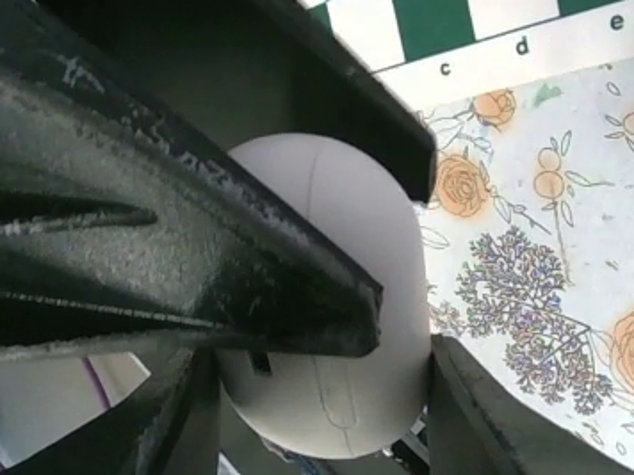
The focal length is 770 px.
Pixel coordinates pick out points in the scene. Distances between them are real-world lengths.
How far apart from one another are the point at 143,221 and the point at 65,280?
2.2 centimetres

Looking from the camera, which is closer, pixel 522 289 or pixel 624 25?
pixel 624 25

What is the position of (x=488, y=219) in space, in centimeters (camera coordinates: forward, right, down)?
(32.6, 7.3, -0.7)

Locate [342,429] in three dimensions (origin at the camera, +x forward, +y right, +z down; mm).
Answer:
(128, 4, 32)

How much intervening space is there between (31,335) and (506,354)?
10.10 inches

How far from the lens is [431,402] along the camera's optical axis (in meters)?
0.112

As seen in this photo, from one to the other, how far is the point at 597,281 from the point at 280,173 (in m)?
0.217

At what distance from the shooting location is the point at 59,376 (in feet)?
2.273

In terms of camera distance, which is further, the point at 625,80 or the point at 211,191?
the point at 625,80

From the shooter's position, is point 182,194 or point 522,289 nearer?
point 182,194

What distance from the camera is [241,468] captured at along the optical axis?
510 mm

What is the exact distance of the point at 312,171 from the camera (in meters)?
0.113

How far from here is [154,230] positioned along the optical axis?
105 millimetres

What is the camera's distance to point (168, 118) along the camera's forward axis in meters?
0.099

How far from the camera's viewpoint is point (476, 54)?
307mm

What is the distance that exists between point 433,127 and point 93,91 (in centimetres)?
25.3

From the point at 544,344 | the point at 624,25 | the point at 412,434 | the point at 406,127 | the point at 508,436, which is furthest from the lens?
the point at 412,434

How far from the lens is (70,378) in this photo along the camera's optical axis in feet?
2.215

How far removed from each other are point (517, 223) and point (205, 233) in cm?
23.5

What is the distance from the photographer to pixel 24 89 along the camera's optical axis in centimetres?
9.1

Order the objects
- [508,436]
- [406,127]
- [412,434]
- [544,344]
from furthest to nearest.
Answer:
[412,434] → [544,344] → [406,127] → [508,436]

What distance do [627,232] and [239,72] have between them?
0.198m

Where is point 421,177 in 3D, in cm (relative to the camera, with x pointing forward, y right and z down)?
(13.6, 1.8, -1.1)
